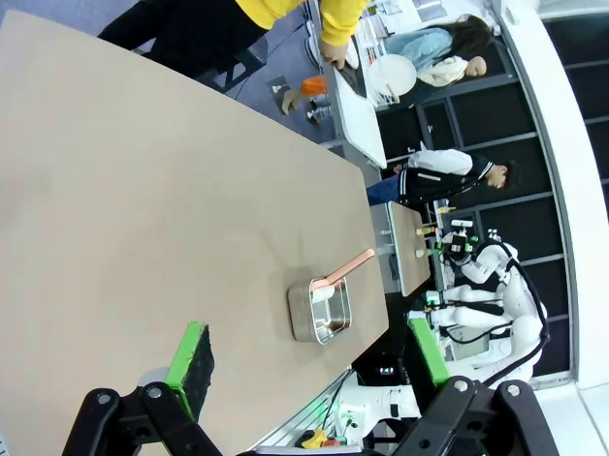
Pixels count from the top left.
Of the two, the spot at column 60, row 166 and the spot at column 518, row 156, which is closest to the camera?
the spot at column 60, row 166
Given the spot at column 268, row 68 and the spot at column 237, row 401, return the one closer to the camera.
the spot at column 237, row 401
Quick one: depth of the spot at column 586, row 395?
282 cm
What distance is the spot at column 568, row 110 from the camera at?
291 cm
how far away is the spot at column 550, row 21 from the camera in this shot
292 cm
distance from the spot at column 60, row 166 to the spot at column 268, row 68?
250 cm
What's the length of the vector from the spot at column 237, row 401 to the spot at column 550, row 21?
475 cm
